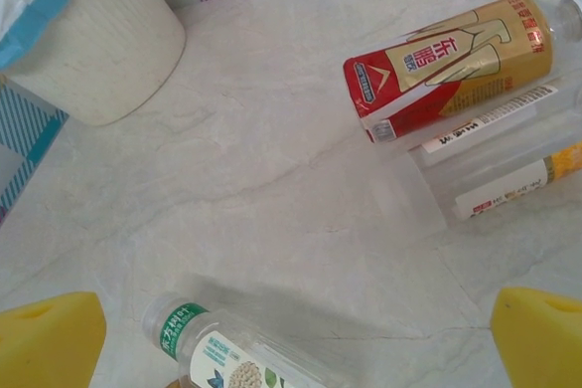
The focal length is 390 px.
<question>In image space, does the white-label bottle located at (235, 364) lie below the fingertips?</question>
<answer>yes</answer>
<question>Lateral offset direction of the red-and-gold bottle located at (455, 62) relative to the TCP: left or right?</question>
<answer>right</answer>
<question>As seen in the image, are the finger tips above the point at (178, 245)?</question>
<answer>no</answer>
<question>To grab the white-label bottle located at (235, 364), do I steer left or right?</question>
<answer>left</answer>
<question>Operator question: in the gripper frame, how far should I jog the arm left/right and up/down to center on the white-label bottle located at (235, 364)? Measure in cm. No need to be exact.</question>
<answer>3 left / 14 down</answer>
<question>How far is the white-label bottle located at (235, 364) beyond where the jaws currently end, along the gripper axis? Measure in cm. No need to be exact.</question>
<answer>9</answer>
